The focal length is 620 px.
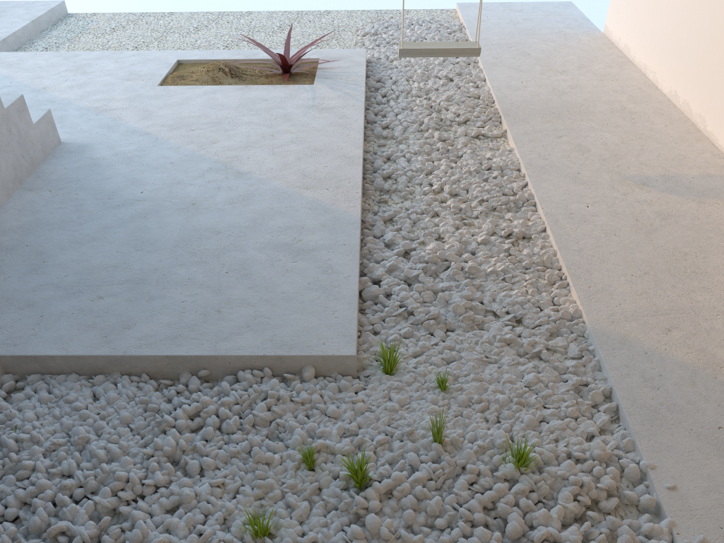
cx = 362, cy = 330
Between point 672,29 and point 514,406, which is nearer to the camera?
point 514,406

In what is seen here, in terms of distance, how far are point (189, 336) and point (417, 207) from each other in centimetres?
133

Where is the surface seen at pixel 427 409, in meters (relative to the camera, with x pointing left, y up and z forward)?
(-0.20, -0.25, 1.95)

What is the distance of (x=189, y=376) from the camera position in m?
2.10

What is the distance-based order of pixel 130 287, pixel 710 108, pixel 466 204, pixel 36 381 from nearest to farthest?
pixel 36 381 → pixel 130 287 → pixel 466 204 → pixel 710 108

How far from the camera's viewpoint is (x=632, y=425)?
1.88 m

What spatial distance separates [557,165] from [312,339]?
72.9 inches

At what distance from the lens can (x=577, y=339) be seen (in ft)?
7.30

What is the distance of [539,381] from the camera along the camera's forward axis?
2053 millimetres

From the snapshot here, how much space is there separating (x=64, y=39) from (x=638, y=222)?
493 cm

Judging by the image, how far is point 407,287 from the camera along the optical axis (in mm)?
2445

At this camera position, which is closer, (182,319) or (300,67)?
(182,319)

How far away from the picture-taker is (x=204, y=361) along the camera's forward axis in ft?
6.81

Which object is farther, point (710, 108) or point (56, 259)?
point (710, 108)

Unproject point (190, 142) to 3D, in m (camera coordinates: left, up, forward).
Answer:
(0.92, 1.01, 3.36)

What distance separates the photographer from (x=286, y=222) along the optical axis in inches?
107

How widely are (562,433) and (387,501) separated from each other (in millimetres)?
581

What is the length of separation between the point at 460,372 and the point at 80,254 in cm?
160

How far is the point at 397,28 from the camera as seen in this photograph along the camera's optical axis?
17.5ft

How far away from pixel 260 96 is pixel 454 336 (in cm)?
242

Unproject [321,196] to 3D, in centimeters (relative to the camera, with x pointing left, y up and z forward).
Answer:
(19, 62, 288)

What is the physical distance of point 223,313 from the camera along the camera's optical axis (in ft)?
7.30

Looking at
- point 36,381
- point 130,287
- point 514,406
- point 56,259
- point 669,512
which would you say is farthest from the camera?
point 56,259
